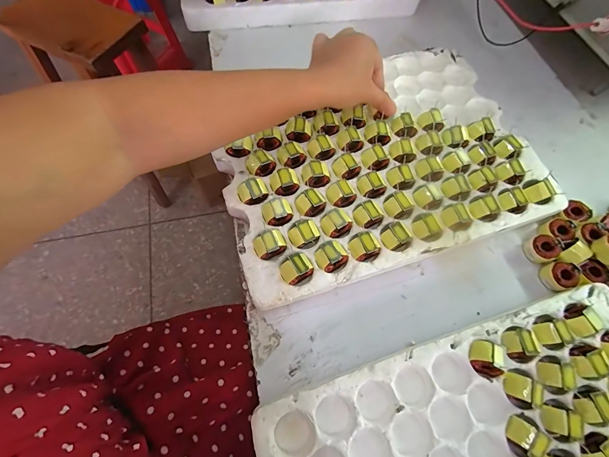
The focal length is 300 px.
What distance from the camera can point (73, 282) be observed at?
1.01 meters

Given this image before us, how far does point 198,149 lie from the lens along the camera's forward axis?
27.2cm

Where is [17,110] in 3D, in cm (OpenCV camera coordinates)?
(-17.1, -7.0, 17.9)

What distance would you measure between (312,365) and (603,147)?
50.2 cm

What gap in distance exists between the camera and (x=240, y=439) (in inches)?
15.08

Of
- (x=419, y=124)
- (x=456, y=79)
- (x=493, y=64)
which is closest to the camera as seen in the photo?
(x=419, y=124)

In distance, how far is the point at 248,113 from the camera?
0.27 metres

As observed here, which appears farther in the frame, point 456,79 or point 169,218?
point 169,218

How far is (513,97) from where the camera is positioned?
0.45 meters

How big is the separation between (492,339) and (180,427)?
0.34 meters

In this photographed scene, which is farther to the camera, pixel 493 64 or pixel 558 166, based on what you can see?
pixel 493 64

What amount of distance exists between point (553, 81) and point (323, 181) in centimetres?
41.3

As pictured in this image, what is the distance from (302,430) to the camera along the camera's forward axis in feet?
0.89

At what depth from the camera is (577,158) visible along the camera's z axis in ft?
1.39

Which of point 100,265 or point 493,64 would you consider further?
point 100,265

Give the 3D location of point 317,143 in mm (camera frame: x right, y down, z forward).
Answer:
(15, -100, 357)

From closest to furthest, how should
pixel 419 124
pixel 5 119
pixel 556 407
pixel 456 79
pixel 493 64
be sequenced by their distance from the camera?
pixel 5 119, pixel 556 407, pixel 419 124, pixel 456 79, pixel 493 64

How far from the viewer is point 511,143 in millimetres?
371

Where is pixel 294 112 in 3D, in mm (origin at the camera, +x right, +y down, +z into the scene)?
(-10, -115, 299)

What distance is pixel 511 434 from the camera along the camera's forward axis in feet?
0.85

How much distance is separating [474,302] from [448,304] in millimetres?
30

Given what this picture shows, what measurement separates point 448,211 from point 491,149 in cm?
10.2

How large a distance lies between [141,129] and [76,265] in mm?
1068
